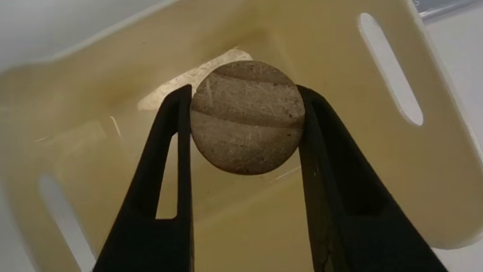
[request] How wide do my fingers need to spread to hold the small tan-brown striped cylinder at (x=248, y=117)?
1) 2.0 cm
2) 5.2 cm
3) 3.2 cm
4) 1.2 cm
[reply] 3
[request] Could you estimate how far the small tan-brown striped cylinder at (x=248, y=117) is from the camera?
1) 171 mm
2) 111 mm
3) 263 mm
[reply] 2
